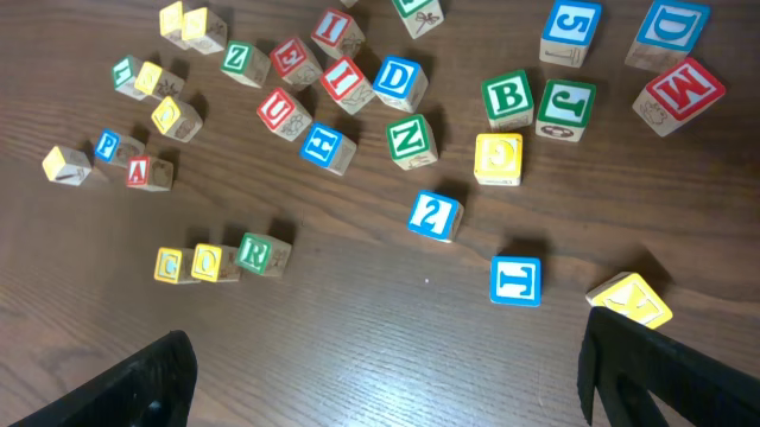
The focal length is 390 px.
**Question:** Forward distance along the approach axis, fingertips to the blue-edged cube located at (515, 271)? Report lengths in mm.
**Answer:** 137

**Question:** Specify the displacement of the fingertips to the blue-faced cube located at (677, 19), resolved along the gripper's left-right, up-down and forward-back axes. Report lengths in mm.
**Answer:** right by 183, up by 81 and forward by 190

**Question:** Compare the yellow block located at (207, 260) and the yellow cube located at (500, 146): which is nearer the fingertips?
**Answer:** yellow cube

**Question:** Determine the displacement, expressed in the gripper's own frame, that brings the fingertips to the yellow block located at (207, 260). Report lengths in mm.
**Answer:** left by 149, down by 107 and forward by 214

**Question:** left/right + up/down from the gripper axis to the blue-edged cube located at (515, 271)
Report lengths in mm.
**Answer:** right by 89 and down by 66

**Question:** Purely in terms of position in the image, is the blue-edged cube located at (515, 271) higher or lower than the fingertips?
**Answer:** higher

